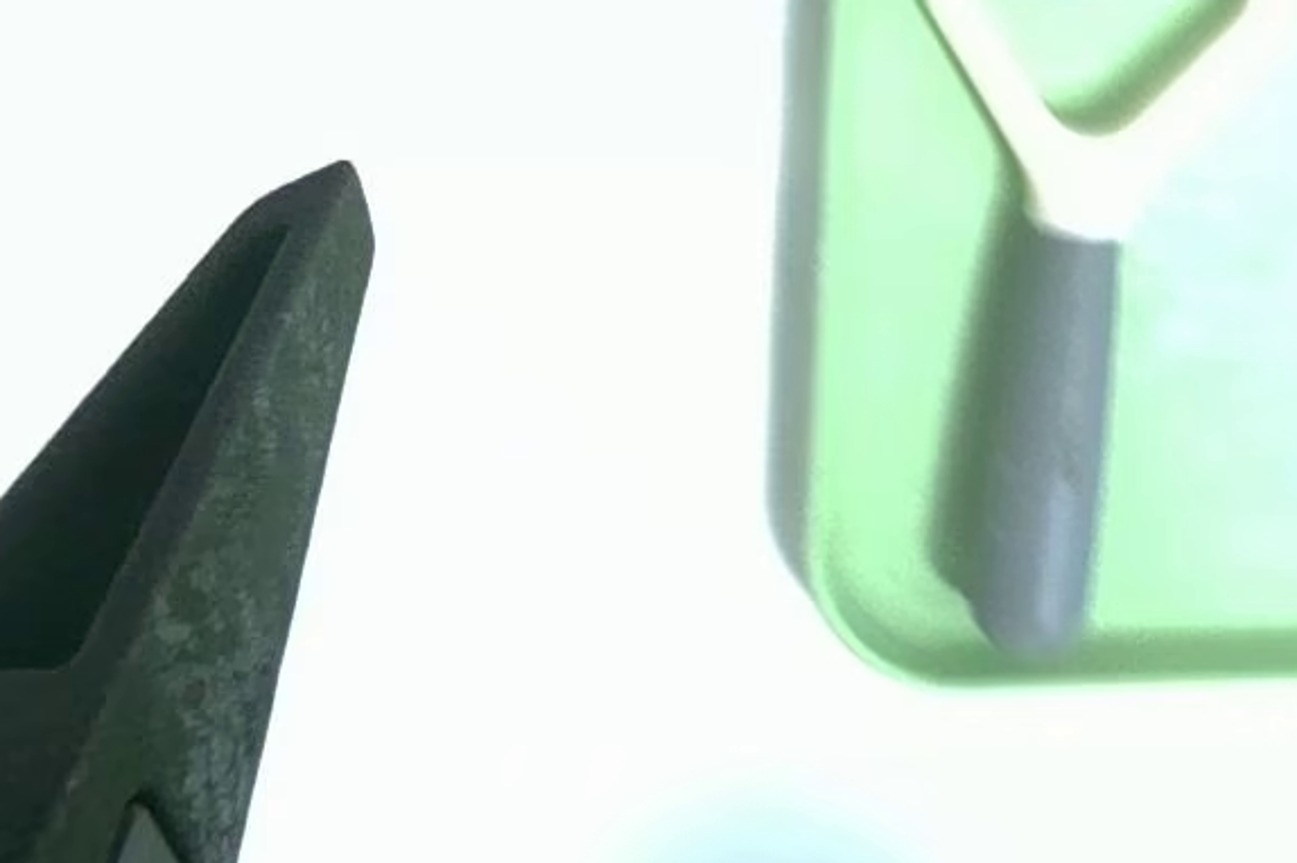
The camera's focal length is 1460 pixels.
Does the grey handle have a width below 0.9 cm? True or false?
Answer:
false
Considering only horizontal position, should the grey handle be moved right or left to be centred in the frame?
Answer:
left
